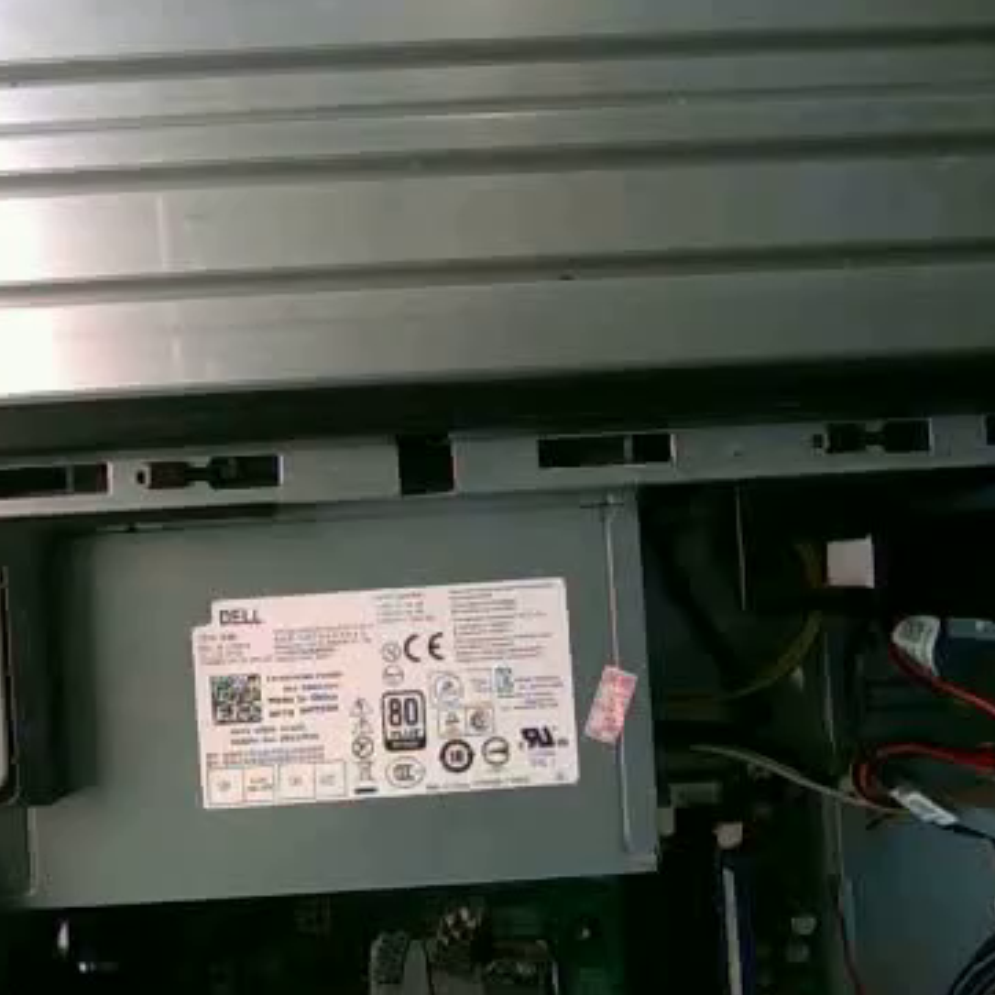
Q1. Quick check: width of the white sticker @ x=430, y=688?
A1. 4.2cm.

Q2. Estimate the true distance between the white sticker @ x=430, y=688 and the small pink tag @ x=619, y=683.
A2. 3.9cm.

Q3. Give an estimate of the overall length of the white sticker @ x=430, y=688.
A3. 7.6cm.

